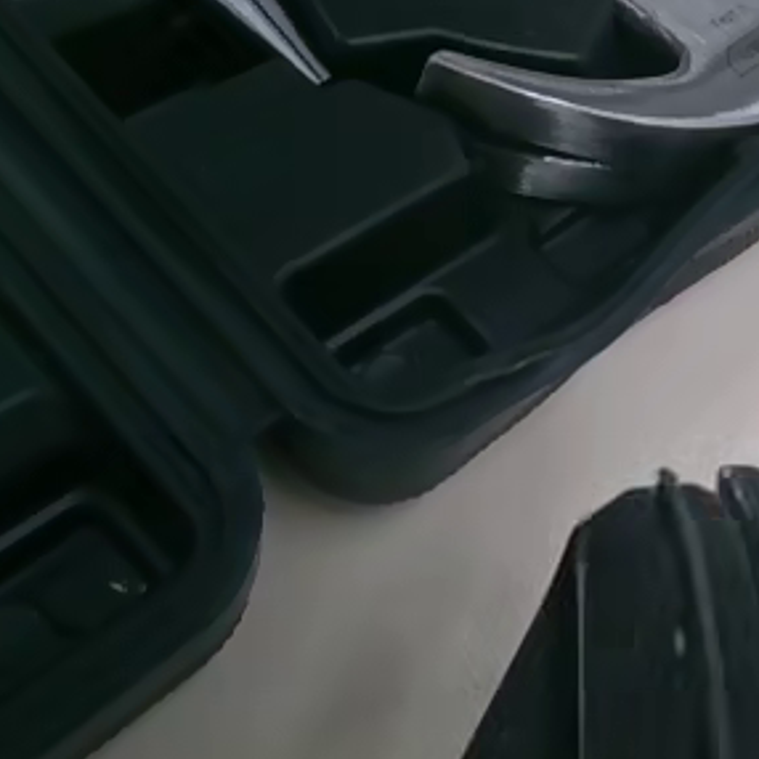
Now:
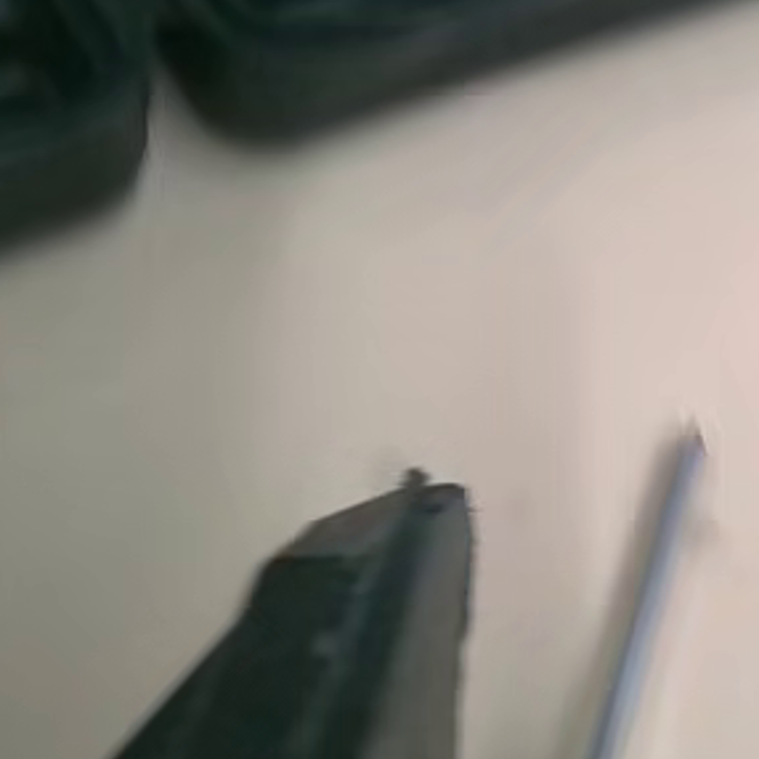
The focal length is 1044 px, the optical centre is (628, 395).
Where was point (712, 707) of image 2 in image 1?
out of view
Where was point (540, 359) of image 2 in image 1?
out of view
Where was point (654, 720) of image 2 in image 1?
out of view
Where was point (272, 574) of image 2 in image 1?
on the gripper
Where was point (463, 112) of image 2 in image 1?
[480, 479]
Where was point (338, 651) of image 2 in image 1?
on the gripper
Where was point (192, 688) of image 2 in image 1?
on the gripper
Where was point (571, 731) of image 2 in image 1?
out of view
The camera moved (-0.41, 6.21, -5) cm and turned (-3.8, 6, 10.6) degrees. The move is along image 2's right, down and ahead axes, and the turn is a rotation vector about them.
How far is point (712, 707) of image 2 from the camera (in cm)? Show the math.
In image 1: out of view, so can't triangulate
Depth by eye ~ 16.3 cm
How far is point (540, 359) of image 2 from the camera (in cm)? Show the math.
In image 1: out of view, so can't triangulate
Depth by eye ~ 18.3 cm
